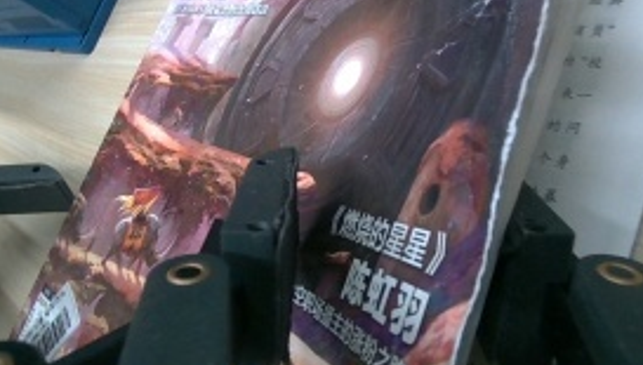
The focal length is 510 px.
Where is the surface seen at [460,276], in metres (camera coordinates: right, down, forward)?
(0.020, 0.014, 0.076)

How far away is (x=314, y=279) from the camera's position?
0.323ft

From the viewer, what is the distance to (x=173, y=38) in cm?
20.3

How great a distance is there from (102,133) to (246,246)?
7.01 inches

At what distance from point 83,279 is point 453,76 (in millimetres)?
151

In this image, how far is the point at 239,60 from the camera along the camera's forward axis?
0.171 meters

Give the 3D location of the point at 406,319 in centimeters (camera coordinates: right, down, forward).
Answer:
(1.3, 2.1, 8.1)

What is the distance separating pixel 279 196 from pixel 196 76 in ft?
0.379

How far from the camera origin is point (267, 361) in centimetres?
7.8

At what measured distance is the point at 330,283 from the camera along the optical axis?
9.5cm

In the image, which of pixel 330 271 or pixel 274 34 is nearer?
pixel 330 271

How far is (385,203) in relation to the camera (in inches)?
3.66

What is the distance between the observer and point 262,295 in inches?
2.92

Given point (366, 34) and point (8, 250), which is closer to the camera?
point (366, 34)

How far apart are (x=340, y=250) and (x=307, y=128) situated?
0.042 meters

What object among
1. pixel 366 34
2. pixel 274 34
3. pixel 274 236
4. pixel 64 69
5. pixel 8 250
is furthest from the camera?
pixel 64 69

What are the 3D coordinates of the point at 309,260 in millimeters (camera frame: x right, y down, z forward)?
(-2, 15, 101)

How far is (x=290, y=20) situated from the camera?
161mm

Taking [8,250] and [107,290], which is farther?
[8,250]

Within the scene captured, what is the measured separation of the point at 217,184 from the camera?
15.4 centimetres

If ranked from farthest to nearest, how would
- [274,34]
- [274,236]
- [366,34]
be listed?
[274,34], [366,34], [274,236]

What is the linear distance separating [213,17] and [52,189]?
91 millimetres

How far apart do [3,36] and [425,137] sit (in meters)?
0.348
